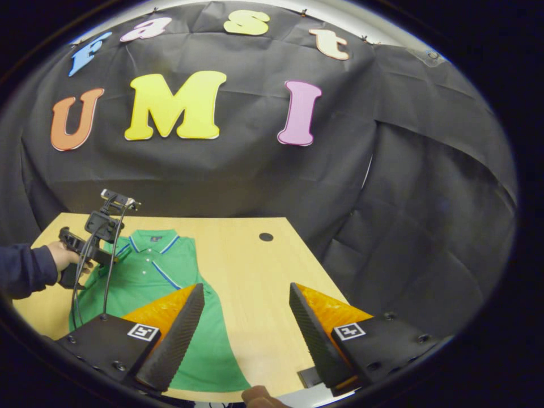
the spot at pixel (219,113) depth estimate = 55.2 centimeters
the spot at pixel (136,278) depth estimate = 33.7 centimeters
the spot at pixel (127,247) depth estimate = 43.1 centimeters
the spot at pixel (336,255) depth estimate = 96.0 centimeters
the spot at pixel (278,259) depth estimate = 55.7 centimeters
